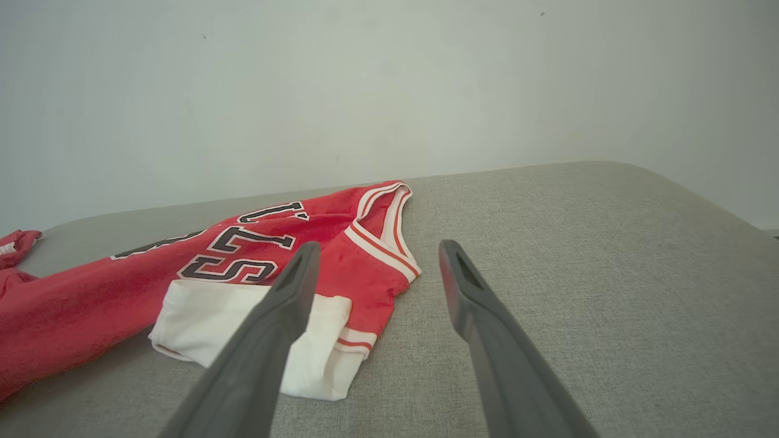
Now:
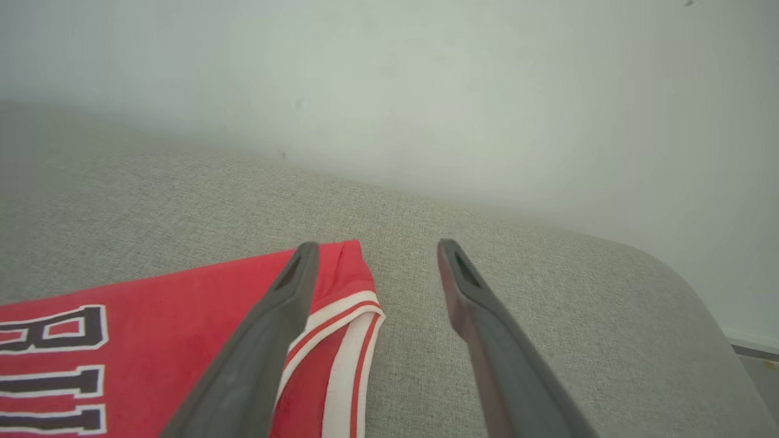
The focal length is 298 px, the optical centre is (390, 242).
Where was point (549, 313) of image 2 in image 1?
[528, 189]
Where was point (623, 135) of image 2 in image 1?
[550, 102]
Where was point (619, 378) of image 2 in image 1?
[579, 200]
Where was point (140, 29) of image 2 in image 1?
[234, 141]
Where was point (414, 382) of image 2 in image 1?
[455, 221]
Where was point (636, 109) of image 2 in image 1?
[548, 84]
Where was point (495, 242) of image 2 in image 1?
[485, 175]
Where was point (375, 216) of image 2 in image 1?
[408, 182]
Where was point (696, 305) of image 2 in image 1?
[636, 171]
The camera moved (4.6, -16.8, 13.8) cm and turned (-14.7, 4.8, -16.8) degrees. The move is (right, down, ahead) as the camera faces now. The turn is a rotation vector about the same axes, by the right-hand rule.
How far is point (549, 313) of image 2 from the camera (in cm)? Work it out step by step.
In image 1: (528, 189)
Lens distortion: small
Corrected for the turn = (528, 189) rotated by (14.7, -4.8, 16.8) degrees = (527, 151)
Shift in y = 151 - 313 = -162 px
Pixels from centre = 151 - 242 = -91 px
Depth = (focal length * move down - pixels from centre * move ahead) / shift = (298 * (-16.8) - (-91) * 13.8) / (-162) = (-5006.4 - (-1255.8)) / (-162) = -3750.6 / (-162) = 23.2 cm
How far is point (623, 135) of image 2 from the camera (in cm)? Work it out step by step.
In image 1: (550, 102)
Lens distortion: small
Corrected for the turn = (550, 102) rotated by (14.7, -4.8, 16.8) degrees = (587, 63)
Shift in y = 63 - 135 = -72 px
Pixels from centre = 63 - 242 = -179 px
Depth = (focal length * move down - pixels from centre * move ahead) / shift = (298 * (-16.8) - (-179) * 13.8) / (-72) = (-5006.4 - (-2470.2)) / (-72) = -2536.2 / (-72) = 35.2 cm
